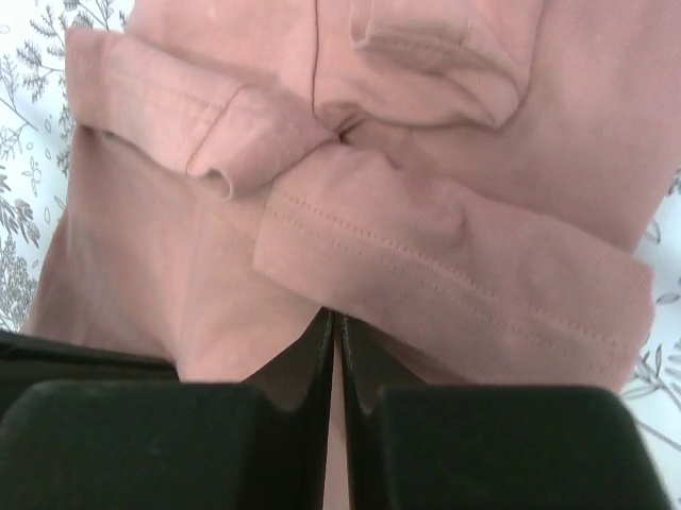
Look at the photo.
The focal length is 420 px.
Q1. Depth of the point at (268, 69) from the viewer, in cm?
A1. Approx. 15.3 centimeters

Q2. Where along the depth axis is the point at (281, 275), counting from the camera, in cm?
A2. Approx. 14.0 centimeters

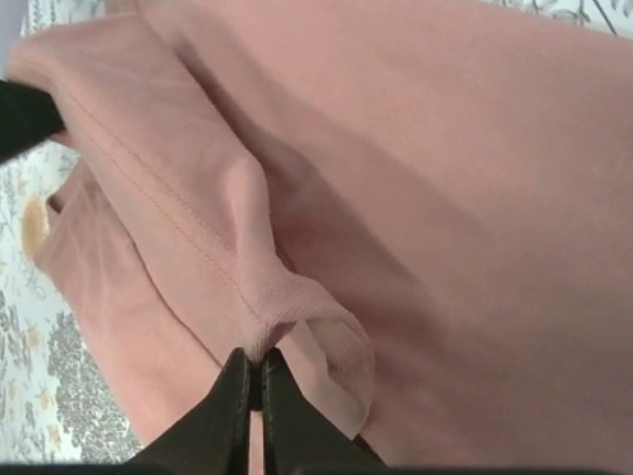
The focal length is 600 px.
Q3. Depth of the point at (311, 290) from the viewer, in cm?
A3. Approx. 14.9 centimeters

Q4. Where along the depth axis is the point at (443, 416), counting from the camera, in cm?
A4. Approx. 16.8 centimeters

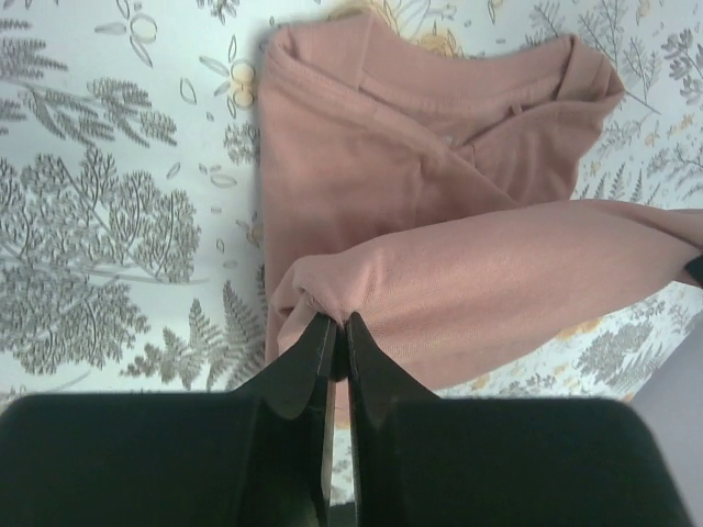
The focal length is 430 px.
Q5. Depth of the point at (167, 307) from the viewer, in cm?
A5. Approx. 20.7 centimeters

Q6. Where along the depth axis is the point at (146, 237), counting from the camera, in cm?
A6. Approx. 18.4 centimeters

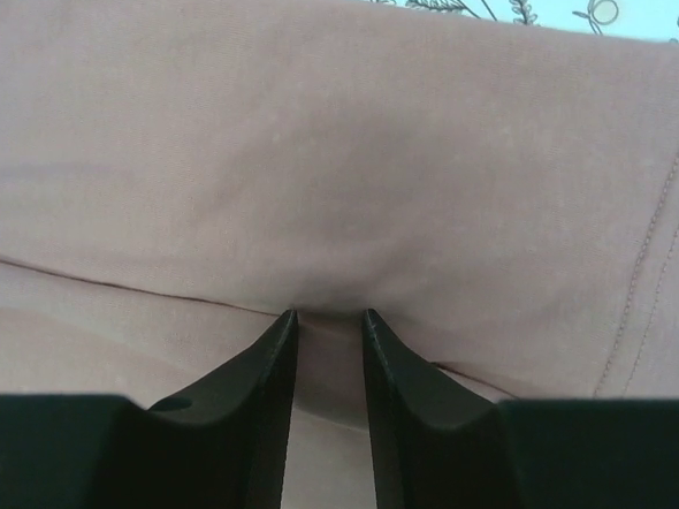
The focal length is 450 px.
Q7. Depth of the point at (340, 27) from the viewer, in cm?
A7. Approx. 14.3 centimeters

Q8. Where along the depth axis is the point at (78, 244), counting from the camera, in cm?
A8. Approx. 16.7 centimeters

